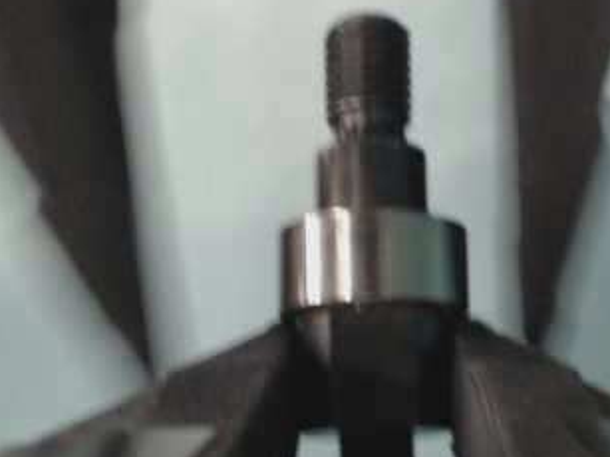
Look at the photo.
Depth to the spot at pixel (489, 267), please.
Estimated at 11.2 in.
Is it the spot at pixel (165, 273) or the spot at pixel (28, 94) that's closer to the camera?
Should be the spot at pixel (28, 94).
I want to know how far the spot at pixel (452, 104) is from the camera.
Estimated at 12.4 in.
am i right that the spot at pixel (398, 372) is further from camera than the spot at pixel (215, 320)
no
